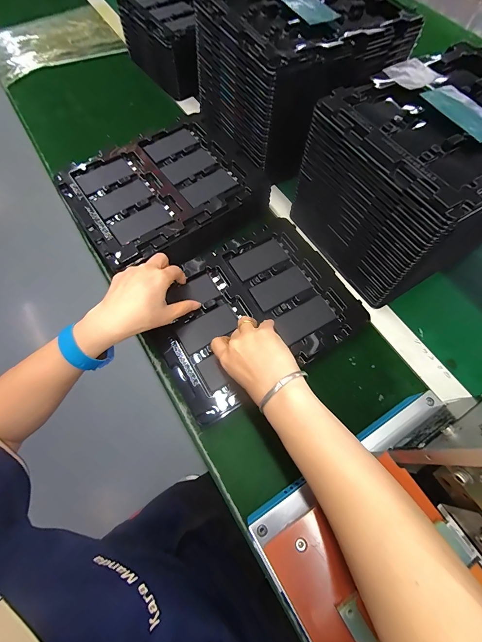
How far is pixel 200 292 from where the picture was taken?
44.1cm

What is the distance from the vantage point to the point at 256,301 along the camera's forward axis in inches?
17.26

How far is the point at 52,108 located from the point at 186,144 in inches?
15.12

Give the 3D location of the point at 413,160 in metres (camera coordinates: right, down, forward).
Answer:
(0.182, -0.169, 0.319)

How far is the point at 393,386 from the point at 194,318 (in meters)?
0.29

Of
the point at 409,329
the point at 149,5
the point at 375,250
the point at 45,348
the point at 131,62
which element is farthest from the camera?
the point at 131,62

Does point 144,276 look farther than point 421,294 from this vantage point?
No

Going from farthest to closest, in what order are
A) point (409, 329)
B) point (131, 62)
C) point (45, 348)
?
point (131, 62)
point (409, 329)
point (45, 348)

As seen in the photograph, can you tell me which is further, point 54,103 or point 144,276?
point 54,103

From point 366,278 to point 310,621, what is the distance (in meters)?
0.38

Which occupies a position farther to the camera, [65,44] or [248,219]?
[65,44]

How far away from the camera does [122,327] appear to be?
0.34 m

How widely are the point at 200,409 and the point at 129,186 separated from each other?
0.35m

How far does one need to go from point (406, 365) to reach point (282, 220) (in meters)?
0.29

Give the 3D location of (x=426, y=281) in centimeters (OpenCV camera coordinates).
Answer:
(29.5, -6.3, 48.1)

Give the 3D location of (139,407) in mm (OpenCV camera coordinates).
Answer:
(-213, 182, 635)

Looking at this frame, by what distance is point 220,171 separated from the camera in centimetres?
48.7

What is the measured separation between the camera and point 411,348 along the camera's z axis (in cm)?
43.1

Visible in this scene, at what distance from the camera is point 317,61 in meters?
0.40

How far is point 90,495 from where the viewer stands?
22.78 inches

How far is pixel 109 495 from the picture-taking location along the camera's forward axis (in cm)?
58.9

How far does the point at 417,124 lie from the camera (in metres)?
0.36

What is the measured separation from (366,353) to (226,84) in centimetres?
47.4
